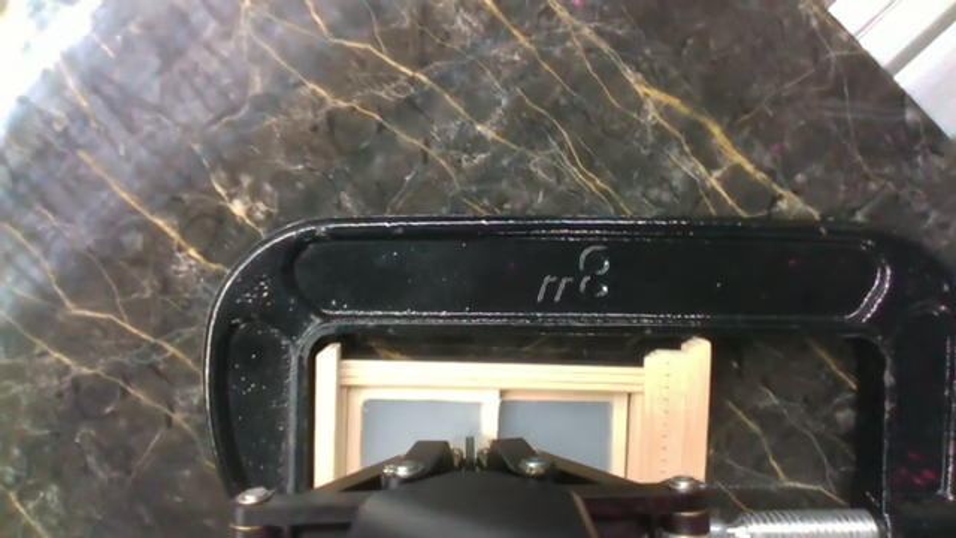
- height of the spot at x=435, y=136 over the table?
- Approximately 0.0 centimeters
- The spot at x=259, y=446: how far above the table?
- Approximately 1.7 centimeters
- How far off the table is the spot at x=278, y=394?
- Approximately 1.6 centimeters
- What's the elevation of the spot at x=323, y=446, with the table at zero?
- Approximately 2.2 centimeters
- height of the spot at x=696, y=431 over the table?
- Approximately 2.3 centimeters
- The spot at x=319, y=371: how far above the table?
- Approximately 2.1 centimeters
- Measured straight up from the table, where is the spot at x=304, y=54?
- Approximately 0.0 centimeters
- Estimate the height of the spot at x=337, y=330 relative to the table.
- Approximately 1.9 centimeters
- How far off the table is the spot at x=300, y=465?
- Approximately 2.3 centimeters
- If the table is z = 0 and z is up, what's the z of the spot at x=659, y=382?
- Approximately 1.7 centimeters
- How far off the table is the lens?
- Approximately 26.9 centimeters
